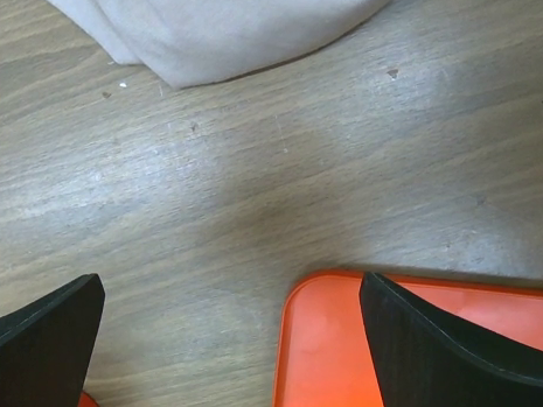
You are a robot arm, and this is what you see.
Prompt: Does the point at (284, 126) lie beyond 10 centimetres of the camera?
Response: Yep.

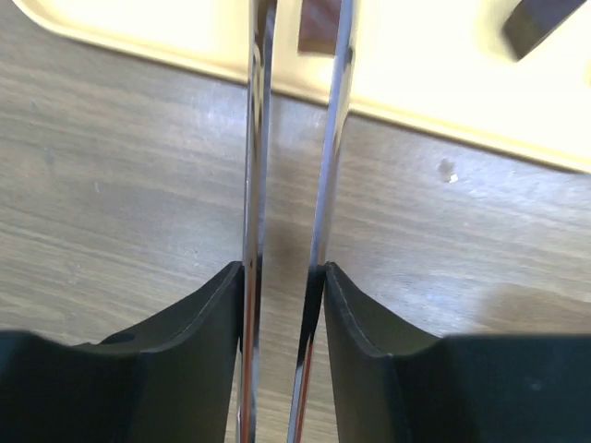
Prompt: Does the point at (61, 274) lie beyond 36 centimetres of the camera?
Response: Nope.

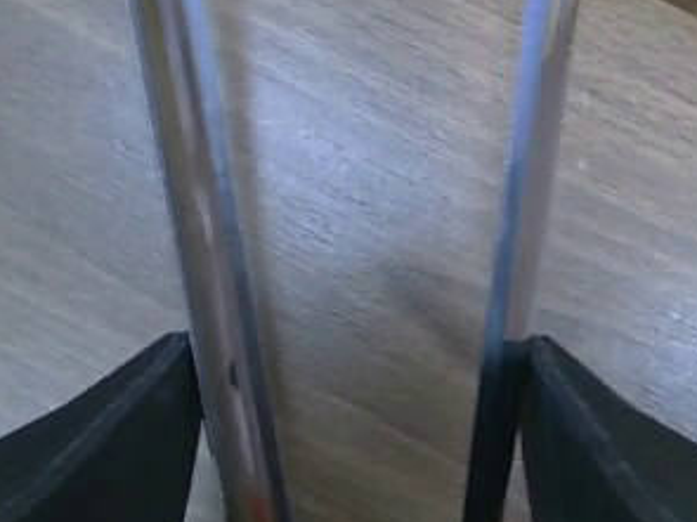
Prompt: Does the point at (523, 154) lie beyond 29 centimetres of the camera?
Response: Nope.

